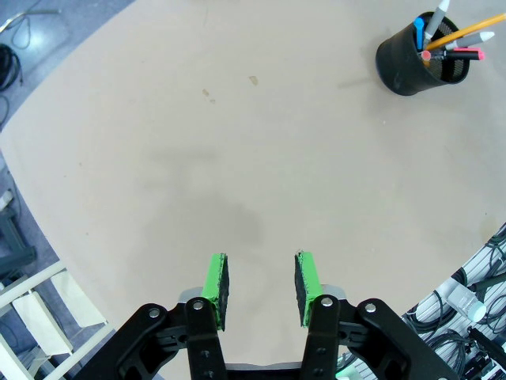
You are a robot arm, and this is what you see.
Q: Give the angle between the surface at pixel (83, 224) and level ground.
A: 0°
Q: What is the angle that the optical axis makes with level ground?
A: 81°
